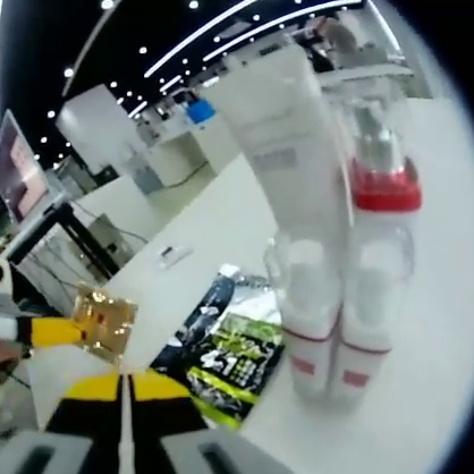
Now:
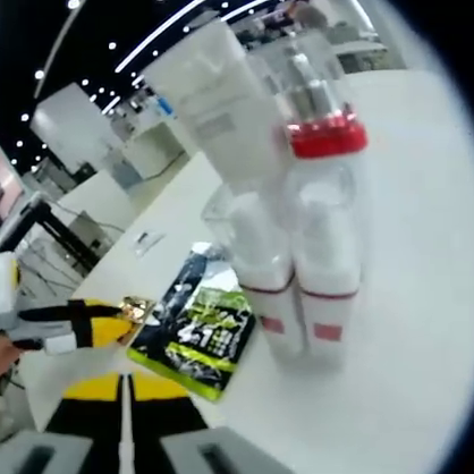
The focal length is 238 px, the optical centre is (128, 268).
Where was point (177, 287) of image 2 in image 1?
[202, 309]
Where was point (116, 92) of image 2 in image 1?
[143, 97]
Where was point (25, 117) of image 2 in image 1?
[51, 114]
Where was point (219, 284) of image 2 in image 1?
[246, 311]
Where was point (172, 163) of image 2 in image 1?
[195, 173]
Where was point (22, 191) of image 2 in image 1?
[46, 190]
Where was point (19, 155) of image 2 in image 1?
[43, 151]
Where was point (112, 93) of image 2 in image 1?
[140, 98]
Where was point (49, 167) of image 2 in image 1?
[71, 165]
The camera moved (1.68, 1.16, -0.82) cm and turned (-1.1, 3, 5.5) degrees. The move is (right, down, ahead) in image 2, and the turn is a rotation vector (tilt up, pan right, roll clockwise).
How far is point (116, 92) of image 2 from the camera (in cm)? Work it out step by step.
Same point in image 1: (143, 97)
Lens distortion: too large to triangulate
Depth ≈ 391.6 cm
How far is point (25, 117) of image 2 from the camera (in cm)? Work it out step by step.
Same point in image 1: (51, 114)
Lens distortion: too large to triangulate
Depth ≈ 351.3 cm
